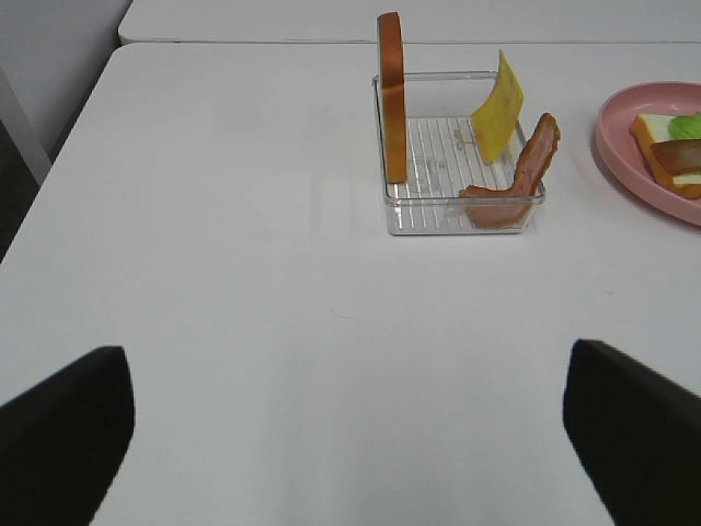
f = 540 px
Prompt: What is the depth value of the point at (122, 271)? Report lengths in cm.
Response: approx. 44.7 centimeters

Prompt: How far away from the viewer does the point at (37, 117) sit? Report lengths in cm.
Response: approx. 56.0 centimeters

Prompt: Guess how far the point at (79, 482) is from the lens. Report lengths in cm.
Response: approx. 9.9 centimeters

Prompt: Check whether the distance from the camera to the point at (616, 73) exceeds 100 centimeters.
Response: no

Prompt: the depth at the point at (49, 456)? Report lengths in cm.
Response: approx. 9.0 centimeters

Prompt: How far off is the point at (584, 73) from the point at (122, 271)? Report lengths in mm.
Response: approx. 556 millimeters

